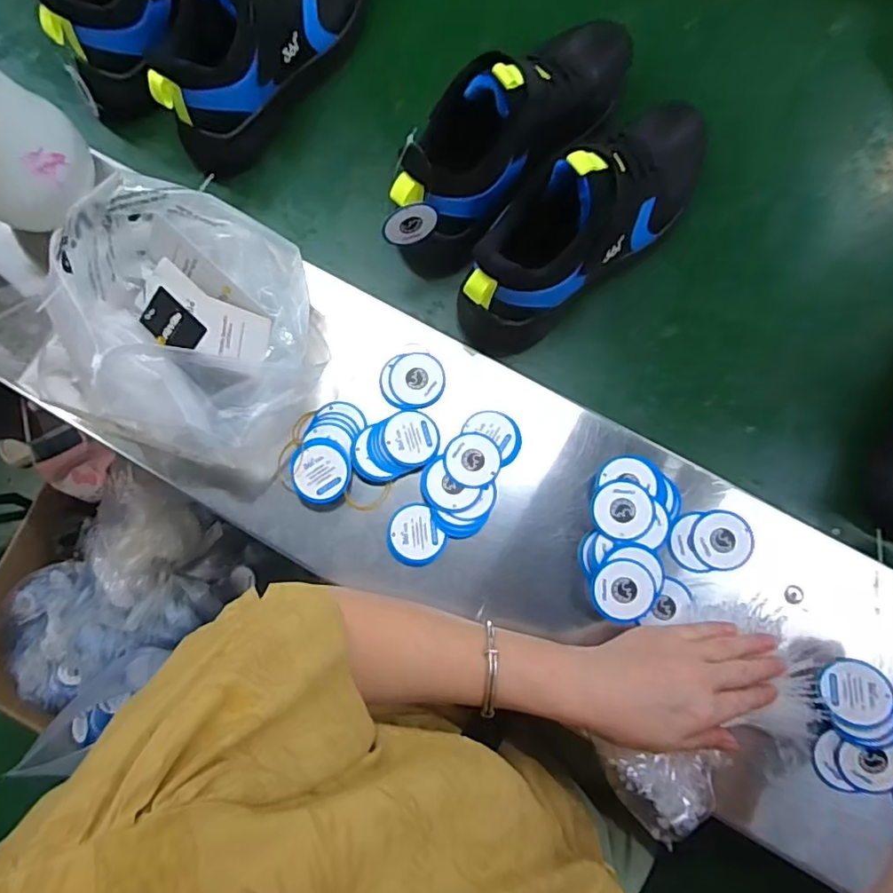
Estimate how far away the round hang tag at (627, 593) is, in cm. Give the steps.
Edge pixels: (589, 590), (656, 590)
True size across the line of sight ≈ 5.2 cm
Apparent size = 656 - 589 = 67 px
Focal length ≈ 570 px
Depth = focal length * true size / apparent size = 570 * 5.2 / 67 = 44.2 cm
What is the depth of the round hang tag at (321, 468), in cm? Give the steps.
Edge pixels: (319, 437), (319, 507)
True size across the line of sight ≈ 5.9 cm
Apparent size = 507 - 437 = 70 px
Depth = focal length * true size / apparent size = 570 * 5.9 / 70 = 48.0 cm
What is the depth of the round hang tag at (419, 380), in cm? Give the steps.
Edge pixels: (388, 379), (446, 379)
True size across the line of sight ≈ 5.1 cm
Apparent size = 446 - 388 = 58 px
Depth = focal length * true size / apparent size = 570 * 5.1 / 58 = 50.1 cm
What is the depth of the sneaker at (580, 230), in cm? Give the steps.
Edge pixels: (458, 322), (705, 122)
True size across the line of sight ≈ 25.9 cm
Apparent size = sqrt((705 - 458)^2 + (322 - 122)^2) = 318 px
Depth = focal length * true size / apparent size = 570 * 25.9 / 318 = 46.4 cm
